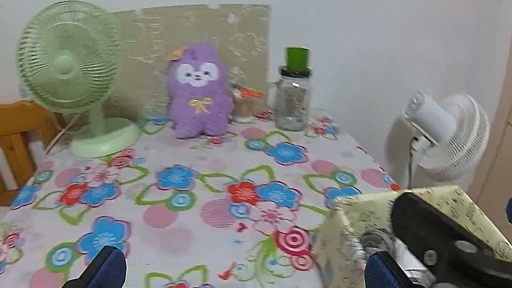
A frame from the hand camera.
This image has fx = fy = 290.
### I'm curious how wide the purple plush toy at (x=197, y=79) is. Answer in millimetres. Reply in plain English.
From the image, the width of the purple plush toy at (x=197, y=79) is estimated at 131 mm.

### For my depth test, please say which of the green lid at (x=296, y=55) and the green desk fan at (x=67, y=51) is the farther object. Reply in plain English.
Of the pair the green lid at (x=296, y=55) and the green desk fan at (x=67, y=51), the one farther out is the green lid.

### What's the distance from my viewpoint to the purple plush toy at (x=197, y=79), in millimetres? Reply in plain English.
In camera coordinates, the purple plush toy at (x=197, y=79) has a depth of 599 mm.

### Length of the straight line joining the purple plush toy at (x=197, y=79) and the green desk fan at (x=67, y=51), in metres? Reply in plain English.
The straight-line distance between the purple plush toy at (x=197, y=79) and the green desk fan at (x=67, y=51) is 0.285 m.

